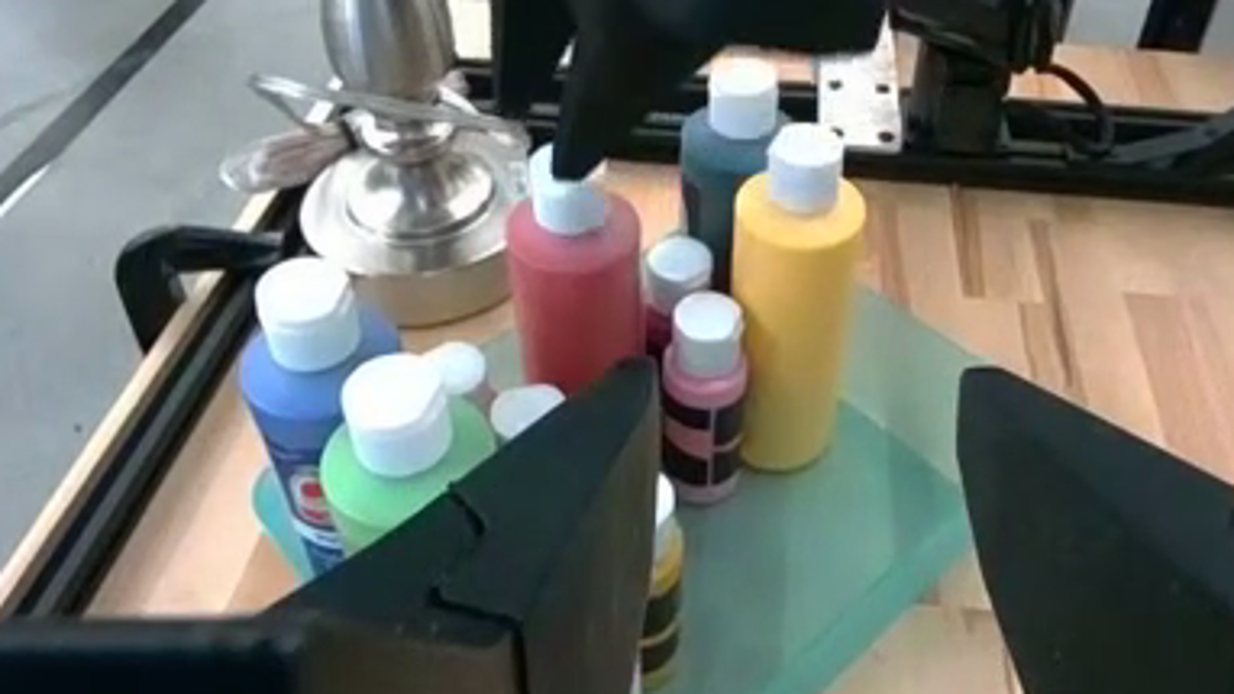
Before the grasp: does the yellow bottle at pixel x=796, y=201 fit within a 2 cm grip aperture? no
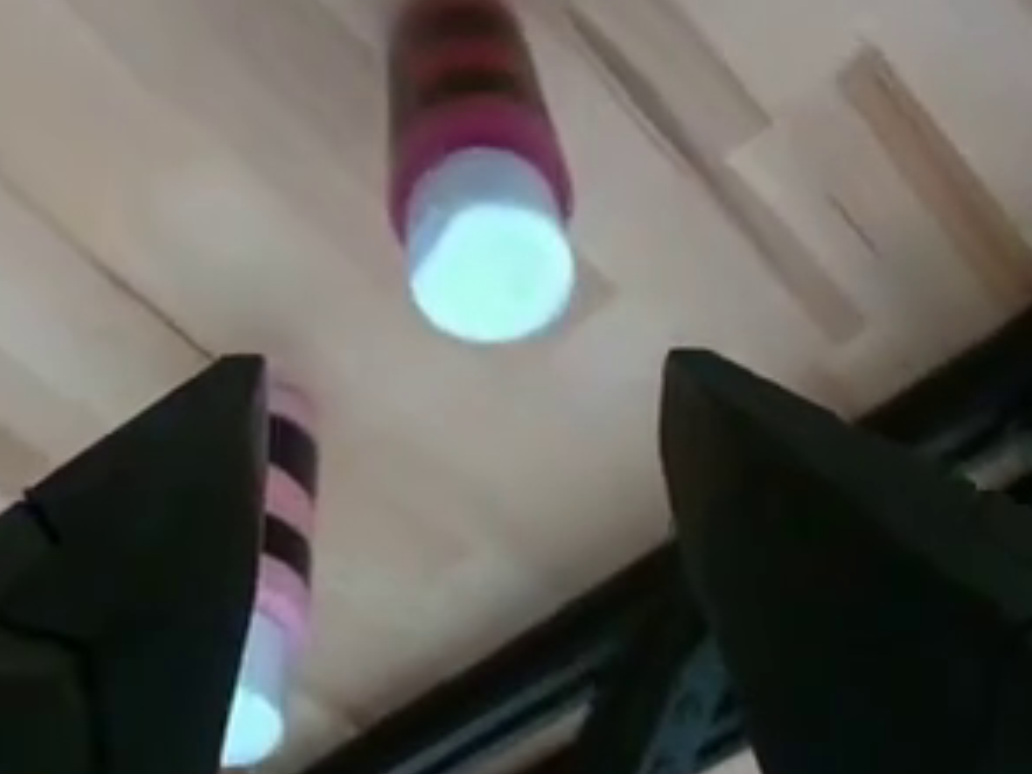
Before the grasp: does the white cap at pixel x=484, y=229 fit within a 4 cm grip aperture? yes
